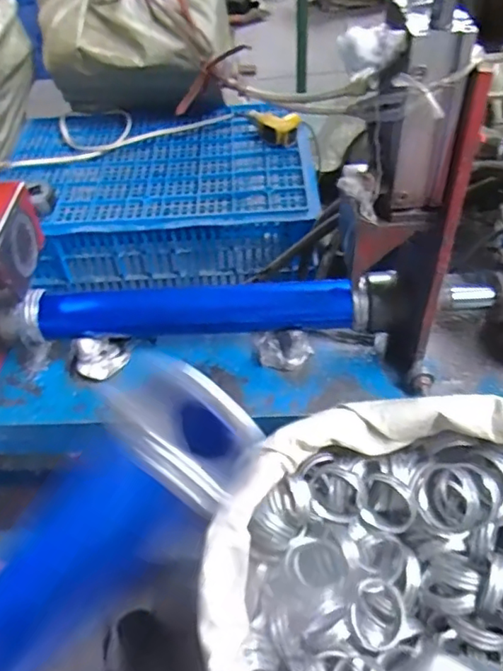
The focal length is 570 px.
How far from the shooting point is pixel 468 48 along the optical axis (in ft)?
1.164

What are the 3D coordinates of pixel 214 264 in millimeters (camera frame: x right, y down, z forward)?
(-71, -135, 1061)

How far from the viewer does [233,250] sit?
1.039 meters

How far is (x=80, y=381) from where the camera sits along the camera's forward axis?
0.608m

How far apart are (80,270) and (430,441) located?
0.740m

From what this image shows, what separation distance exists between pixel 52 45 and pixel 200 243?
1.504 feet

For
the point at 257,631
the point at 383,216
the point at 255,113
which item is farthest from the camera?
the point at 255,113

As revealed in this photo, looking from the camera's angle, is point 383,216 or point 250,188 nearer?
point 383,216

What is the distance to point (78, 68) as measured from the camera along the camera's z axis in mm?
1051

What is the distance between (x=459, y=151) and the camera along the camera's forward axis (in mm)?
402

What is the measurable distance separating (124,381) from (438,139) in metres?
0.406

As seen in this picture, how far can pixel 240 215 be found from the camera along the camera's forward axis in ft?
3.256

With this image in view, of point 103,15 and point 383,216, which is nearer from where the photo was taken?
point 383,216

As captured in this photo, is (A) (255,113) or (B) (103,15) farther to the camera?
(A) (255,113)

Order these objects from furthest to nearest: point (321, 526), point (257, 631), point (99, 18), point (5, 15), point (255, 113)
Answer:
point (255, 113), point (99, 18), point (5, 15), point (321, 526), point (257, 631)

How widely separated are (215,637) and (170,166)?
34.27 inches

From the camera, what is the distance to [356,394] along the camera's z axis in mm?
586

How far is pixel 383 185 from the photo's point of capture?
0.439 m

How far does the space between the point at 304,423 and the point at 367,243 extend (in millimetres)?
180

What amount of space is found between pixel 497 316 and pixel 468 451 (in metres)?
0.140

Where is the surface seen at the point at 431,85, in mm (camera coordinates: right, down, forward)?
(120, -166, 370)

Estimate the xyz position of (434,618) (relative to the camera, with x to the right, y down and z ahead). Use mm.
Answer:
(178, 275, 573)

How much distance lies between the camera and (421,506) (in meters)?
0.553
